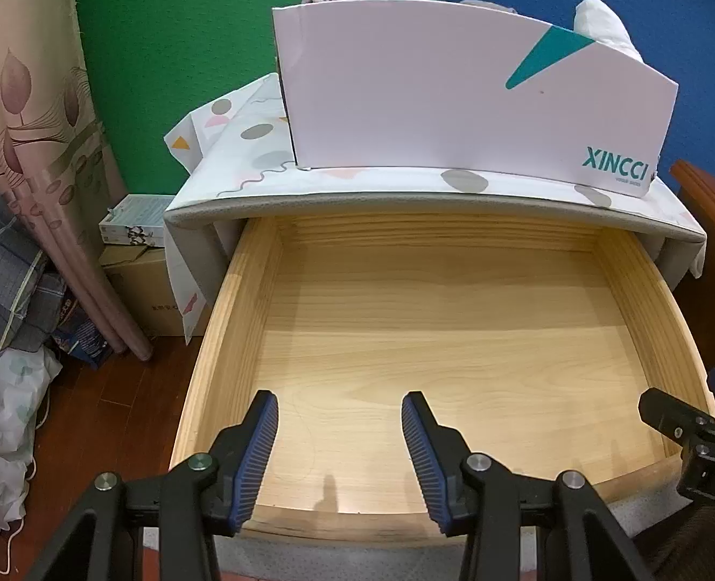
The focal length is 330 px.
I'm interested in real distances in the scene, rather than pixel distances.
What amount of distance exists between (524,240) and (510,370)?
0.538ft

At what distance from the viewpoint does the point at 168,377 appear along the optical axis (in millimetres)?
595

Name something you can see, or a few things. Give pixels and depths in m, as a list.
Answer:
- wooden drawer [237,326]: 0.227 m
- white shoe box [452,110]: 0.174 m
- patterned cover [237,153]: 0.239 m

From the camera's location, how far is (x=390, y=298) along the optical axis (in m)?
0.309

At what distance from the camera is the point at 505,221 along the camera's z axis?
0.326 meters

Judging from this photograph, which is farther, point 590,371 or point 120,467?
point 120,467

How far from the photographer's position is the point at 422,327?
287 mm

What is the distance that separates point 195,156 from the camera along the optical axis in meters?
0.414

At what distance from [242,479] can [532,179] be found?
23.5cm

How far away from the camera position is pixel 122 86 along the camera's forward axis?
1.347 ft

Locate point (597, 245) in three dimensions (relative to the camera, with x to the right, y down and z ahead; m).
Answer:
(0.298, -0.059, 0.329)

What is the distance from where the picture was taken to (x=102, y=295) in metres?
0.440

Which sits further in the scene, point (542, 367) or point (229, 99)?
point (229, 99)

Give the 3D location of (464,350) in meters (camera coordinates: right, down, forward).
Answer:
(0.092, 0.050, 0.270)

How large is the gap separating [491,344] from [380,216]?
16.4cm

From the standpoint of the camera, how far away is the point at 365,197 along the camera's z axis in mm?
189

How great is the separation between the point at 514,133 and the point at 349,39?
0.116 m

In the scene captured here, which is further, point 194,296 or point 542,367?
point 194,296
